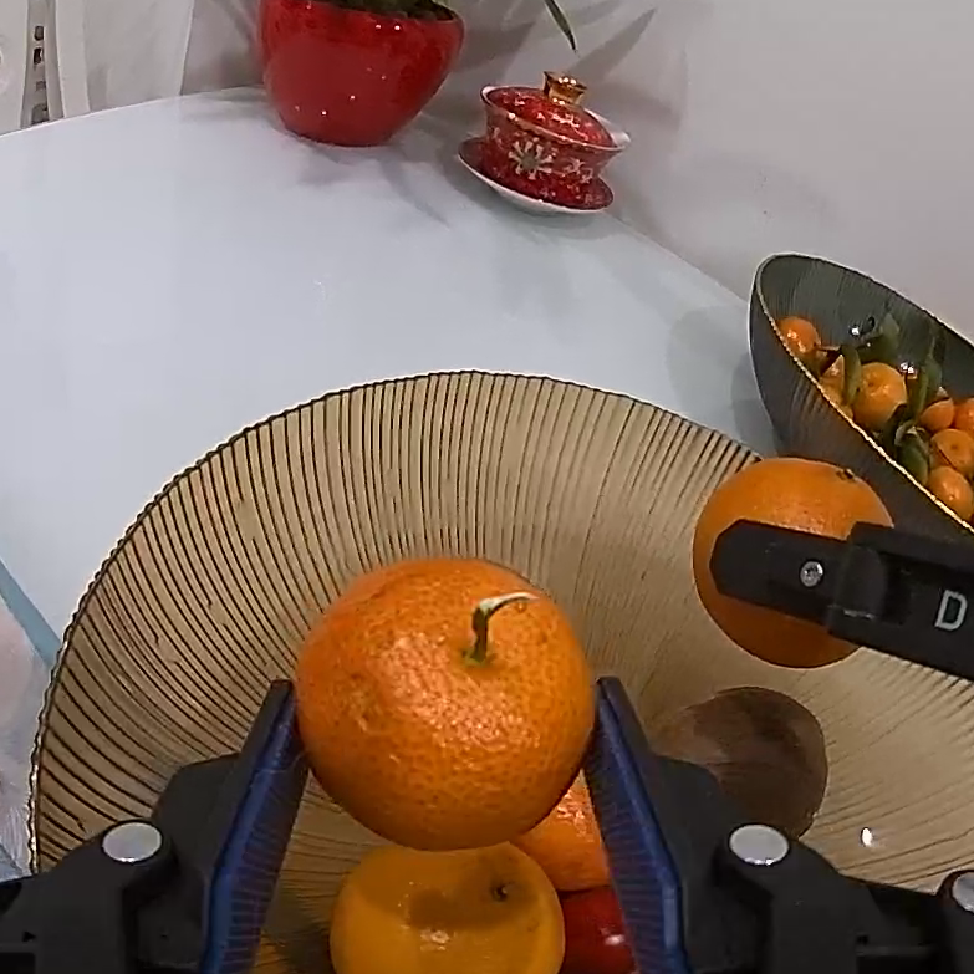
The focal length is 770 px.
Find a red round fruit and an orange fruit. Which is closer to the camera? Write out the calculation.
Red round fruit: at (596, 933), depth ≈ 17.6 cm
Orange fruit: at (443, 687), depth ≈ 10.0 cm
Compare the depths: 10.0 < 17.6
Closer: orange fruit
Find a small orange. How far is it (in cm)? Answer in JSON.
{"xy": [567, 844], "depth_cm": 18.4}
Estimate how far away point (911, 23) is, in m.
0.362
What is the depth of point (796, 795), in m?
0.194
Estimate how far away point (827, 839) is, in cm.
21.6
